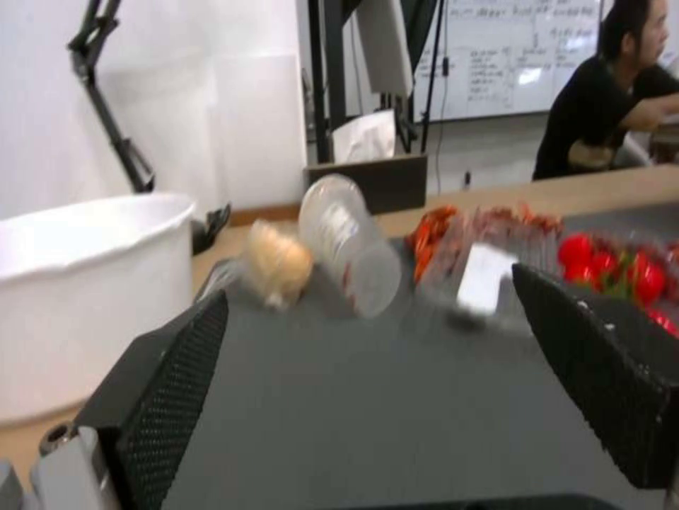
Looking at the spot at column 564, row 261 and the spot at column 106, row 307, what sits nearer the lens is the spot at column 106, row 307.
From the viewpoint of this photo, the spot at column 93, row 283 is 9.5 inches away.
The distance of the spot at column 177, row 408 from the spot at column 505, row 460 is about 7.1 inches.
